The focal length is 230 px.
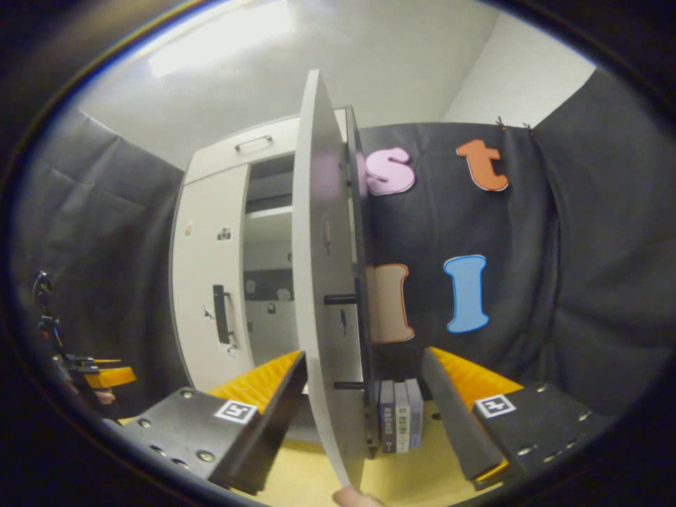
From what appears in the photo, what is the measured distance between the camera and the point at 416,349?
0.687m

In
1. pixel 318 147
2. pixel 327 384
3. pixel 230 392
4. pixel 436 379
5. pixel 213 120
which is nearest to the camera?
pixel 230 392

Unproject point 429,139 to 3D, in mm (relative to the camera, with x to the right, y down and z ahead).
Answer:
(367, -548, 781)

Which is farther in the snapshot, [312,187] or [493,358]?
[493,358]

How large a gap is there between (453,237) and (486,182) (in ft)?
0.994

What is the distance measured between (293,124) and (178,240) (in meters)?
0.460

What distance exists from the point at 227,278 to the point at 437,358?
1.478ft

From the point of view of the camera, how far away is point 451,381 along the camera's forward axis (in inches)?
3.48

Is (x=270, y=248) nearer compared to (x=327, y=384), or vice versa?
(x=327, y=384)

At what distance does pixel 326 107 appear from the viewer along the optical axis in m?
0.258

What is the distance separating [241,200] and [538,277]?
977 mm

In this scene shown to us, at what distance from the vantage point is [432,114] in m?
1.793

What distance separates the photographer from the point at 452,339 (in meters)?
0.662

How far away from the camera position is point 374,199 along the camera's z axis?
771mm

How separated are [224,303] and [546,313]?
1.030 m

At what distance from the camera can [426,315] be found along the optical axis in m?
0.692

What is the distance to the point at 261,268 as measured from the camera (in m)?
0.769

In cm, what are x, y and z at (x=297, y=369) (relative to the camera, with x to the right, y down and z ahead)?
(-2.8, 8.4, 12.6)

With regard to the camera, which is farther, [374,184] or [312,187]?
[374,184]

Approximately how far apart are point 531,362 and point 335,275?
957 mm

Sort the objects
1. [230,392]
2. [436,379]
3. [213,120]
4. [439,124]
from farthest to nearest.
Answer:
[213,120], [439,124], [436,379], [230,392]

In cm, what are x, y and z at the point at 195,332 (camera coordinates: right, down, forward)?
(-36.5, 21.7, 45.4)

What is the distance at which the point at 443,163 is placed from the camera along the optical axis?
74.4 cm
